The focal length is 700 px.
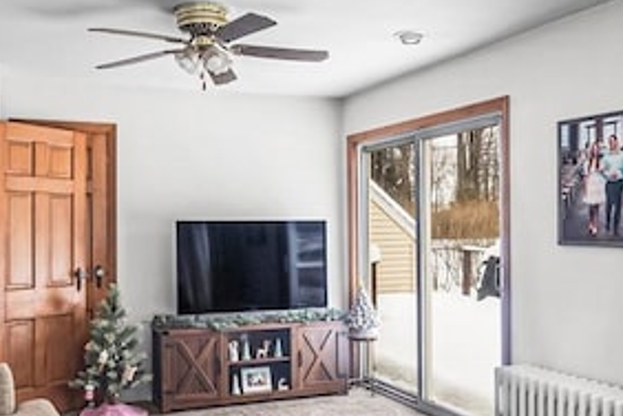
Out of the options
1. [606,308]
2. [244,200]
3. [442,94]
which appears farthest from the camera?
[244,200]

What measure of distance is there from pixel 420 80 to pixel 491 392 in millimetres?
2218

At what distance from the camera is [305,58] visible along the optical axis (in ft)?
11.9

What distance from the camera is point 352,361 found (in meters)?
5.97

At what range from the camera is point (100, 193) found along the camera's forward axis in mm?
5323

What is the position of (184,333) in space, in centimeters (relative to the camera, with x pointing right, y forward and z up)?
(-95, 512, -92)

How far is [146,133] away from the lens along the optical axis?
5.50 meters

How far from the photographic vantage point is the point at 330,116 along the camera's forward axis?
6.23m

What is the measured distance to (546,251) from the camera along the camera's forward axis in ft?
13.3

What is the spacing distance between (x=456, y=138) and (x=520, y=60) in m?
0.85

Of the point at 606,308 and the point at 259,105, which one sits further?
the point at 259,105

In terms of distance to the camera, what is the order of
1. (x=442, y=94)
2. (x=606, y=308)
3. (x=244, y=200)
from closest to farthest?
(x=606, y=308) < (x=442, y=94) < (x=244, y=200)

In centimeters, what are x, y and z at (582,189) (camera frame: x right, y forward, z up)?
(140, 379, 10)

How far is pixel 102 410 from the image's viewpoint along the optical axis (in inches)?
191

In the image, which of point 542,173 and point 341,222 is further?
point 341,222

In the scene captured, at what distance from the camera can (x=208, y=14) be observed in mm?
3402

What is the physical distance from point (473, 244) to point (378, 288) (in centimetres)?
132

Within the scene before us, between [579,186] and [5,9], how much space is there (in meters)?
3.11

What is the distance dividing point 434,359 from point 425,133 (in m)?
1.64

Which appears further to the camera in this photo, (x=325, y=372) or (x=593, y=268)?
(x=325, y=372)

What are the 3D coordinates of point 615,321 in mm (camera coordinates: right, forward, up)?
(1504, 3616, -568)

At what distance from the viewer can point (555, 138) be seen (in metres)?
3.98

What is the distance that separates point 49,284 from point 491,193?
3.10 metres
